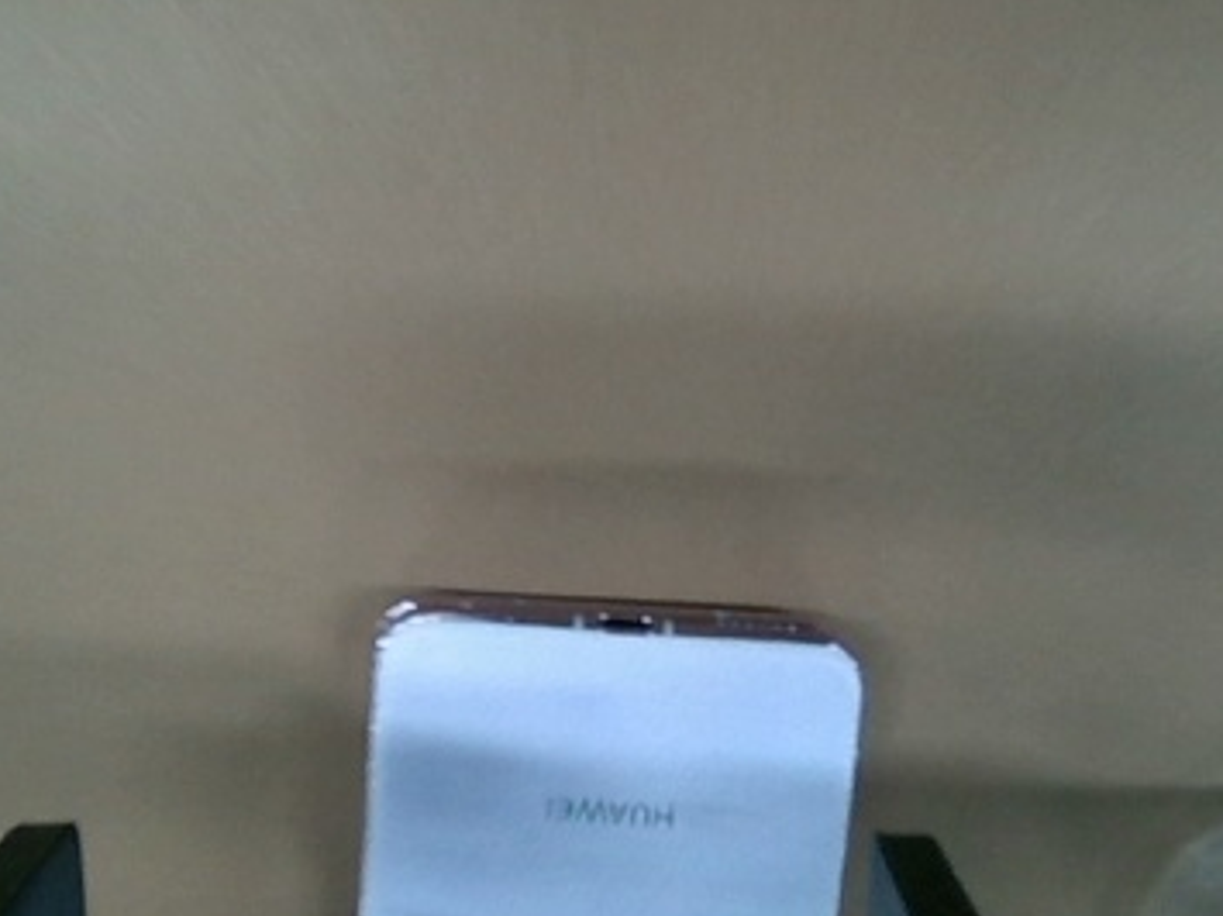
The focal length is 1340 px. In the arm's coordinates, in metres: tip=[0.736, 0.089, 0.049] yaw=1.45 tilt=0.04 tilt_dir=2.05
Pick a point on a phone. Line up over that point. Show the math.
Phone: pixel (611, 779)
Going straight down, the gripper lands at: (494, 751)
Gap right in the image ≈ 0.018 m
Gap up in the image ≈ -0.005 m
Image right, in the arm's axes = (cos(yaw), sin(yaw)) = (cos(1.45), sin(1.45)) = (0.121, 0.993)
Image up, in the arm's axes = (-sin(yaw), cos(yaw)) = (-0.993, 0.121)
Move = gap right × image right + gap up × image up = 0.018 × (0.121, 0.993) + (-0.005) × (-0.993, 0.121) = (0.007, 0.017) m
Goal = tip + move = (0.736, 0.089) + (0.007, 0.017) = (0.743, 0.106) m
Length of the move = √(0.007² + 0.017²) = 0.018 m
Already lined up (within 0.02 m)? 0.018 < 0.02, so yes
